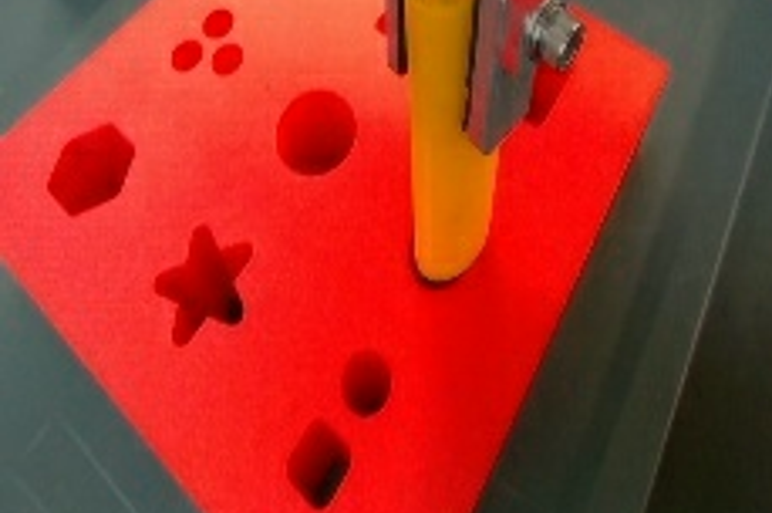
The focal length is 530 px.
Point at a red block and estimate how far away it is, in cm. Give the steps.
Location: (237, 278)
Edge pixels: (56, 92), (535, 367)
Apparent size = √((535 - 56)² + (367 - 92)²) = 552 px
Physical size ≈ 23.0 cm
Depth = focal length × physical size / apparent size = 530 × 23.0 / 552 = 22.1 cm
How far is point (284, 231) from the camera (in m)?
0.211
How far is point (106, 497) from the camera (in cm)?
21.5
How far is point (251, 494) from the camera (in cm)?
17.0
